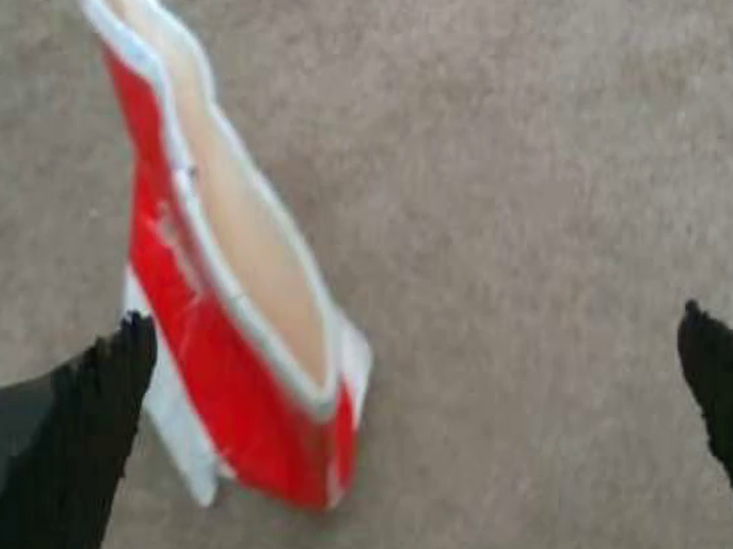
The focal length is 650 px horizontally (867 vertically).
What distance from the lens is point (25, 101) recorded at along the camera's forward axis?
1.119 ft

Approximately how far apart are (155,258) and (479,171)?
139 mm

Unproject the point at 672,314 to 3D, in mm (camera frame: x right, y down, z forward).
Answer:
(116, 11, 244)

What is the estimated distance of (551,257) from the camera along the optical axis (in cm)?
26.1

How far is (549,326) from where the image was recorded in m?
0.25

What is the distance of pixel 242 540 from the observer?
0.22 m

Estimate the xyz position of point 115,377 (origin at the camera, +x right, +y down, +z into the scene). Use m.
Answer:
(-0.043, 0.013, 0.110)

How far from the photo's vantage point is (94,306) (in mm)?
275

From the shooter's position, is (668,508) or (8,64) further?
(8,64)

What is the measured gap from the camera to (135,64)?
0.20m

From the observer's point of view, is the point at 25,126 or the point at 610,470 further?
the point at 25,126

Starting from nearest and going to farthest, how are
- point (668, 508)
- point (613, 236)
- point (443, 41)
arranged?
point (668, 508), point (613, 236), point (443, 41)

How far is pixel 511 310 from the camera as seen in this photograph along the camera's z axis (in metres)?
0.25

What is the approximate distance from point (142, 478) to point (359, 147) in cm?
14.3

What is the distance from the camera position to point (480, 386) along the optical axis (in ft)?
0.78

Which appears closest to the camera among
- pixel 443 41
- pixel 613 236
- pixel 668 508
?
pixel 668 508

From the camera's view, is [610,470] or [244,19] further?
[244,19]

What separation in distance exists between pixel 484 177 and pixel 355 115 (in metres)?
0.07

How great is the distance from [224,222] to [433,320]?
0.10 meters

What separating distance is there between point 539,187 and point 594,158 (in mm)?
27

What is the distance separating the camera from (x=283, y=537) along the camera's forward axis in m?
0.22

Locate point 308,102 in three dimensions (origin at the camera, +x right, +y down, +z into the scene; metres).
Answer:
(-0.027, -0.061, 0.316)

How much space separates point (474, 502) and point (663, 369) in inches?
3.14
